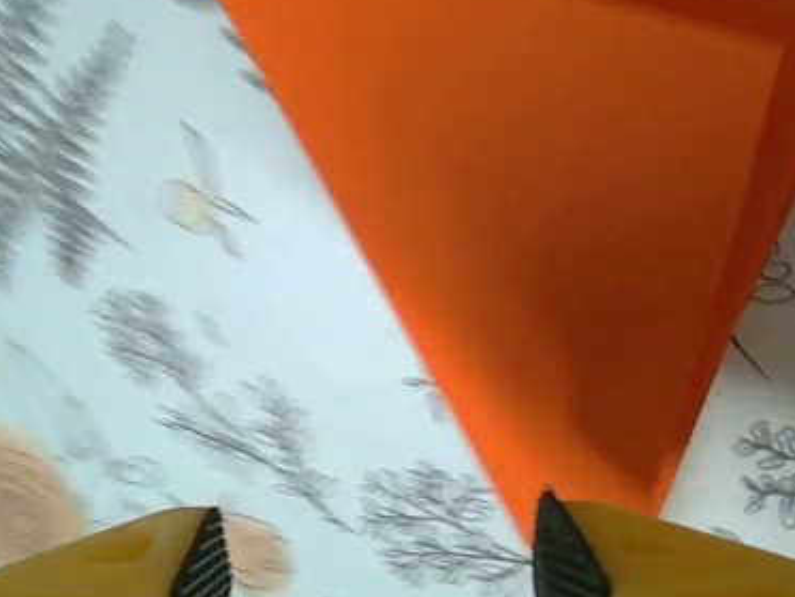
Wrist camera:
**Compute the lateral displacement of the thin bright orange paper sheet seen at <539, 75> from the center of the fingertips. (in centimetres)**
2.0 centimetres to the right to line up with the thin bright orange paper sheet seen at <539, 75>.

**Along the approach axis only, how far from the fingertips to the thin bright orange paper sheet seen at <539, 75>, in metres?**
Something like 0.036 metres.

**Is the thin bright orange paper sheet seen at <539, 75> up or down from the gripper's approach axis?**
In the gripper frame, the vertical direction toward the thin bright orange paper sheet seen at <539, 75> is up.

